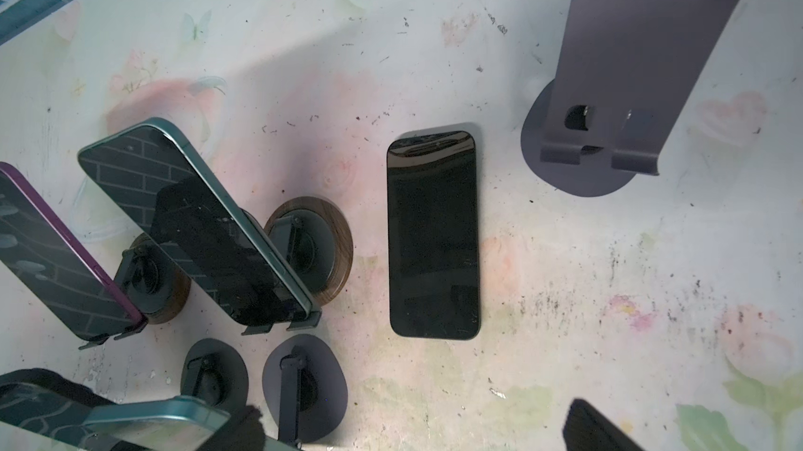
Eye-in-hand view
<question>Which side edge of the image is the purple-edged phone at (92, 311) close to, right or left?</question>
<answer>Left</answer>
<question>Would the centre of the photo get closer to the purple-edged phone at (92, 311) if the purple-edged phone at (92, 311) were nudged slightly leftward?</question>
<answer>No</answer>
